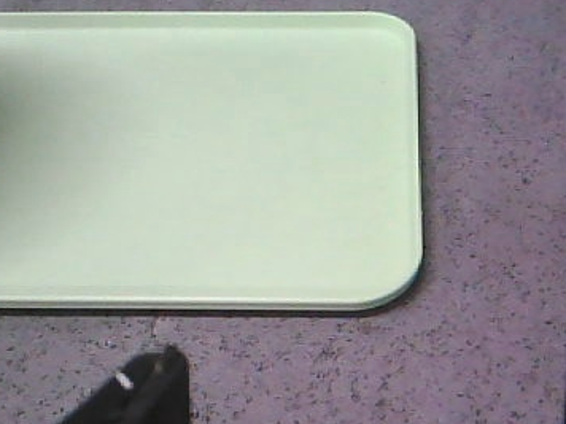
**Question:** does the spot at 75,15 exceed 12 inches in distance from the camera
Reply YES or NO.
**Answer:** YES

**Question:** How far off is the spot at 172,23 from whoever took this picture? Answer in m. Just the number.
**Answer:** 0.569

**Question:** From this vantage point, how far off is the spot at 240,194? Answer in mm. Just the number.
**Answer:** 438

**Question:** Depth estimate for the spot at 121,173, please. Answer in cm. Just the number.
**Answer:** 45.5

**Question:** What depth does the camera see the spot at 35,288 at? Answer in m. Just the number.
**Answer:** 0.403

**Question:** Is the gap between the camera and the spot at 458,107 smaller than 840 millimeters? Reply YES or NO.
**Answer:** YES

